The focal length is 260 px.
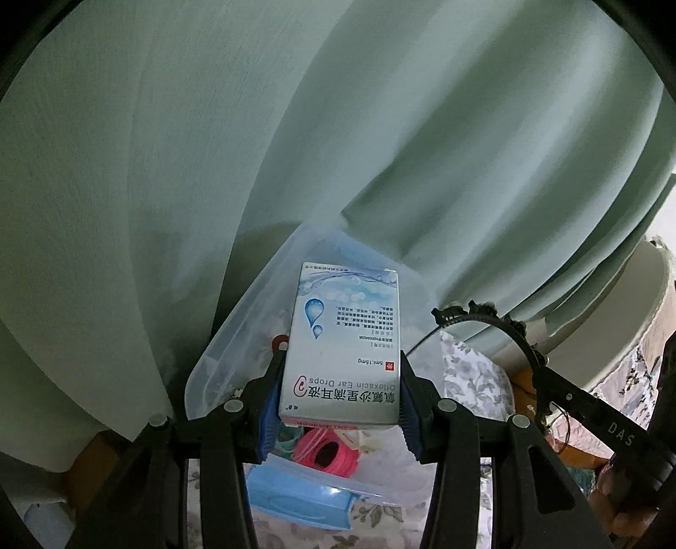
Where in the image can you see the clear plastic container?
(237, 338)

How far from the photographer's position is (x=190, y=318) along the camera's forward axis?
0.301m

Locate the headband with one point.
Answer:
(499, 323)

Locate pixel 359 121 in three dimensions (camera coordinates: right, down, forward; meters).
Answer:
(0.030, -0.214, 0.279)

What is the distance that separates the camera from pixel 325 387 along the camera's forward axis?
3.74 inches

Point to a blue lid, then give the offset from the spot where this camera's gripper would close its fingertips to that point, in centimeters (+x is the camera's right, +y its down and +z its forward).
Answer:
(300, 494), offset (-2.6, 11.4, 1.4)

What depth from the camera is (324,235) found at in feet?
1.126

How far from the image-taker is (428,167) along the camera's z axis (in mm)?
347

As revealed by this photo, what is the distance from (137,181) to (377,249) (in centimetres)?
42.0

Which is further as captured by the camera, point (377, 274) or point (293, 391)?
point (377, 274)

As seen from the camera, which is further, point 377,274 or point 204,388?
point 204,388

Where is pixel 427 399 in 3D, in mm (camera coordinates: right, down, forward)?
(32, 38, 82)

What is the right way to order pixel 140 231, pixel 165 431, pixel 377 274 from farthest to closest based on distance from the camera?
1. pixel 140 231
2. pixel 377 274
3. pixel 165 431

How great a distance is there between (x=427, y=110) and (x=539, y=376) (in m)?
0.371

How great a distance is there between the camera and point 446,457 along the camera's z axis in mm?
54

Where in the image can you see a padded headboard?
(625, 321)

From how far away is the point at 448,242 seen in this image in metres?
0.412

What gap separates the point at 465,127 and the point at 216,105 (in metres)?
0.325

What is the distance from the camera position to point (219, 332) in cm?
17.7

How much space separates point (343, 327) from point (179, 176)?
0.160 meters

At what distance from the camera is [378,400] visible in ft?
0.308

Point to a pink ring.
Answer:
(328,452)
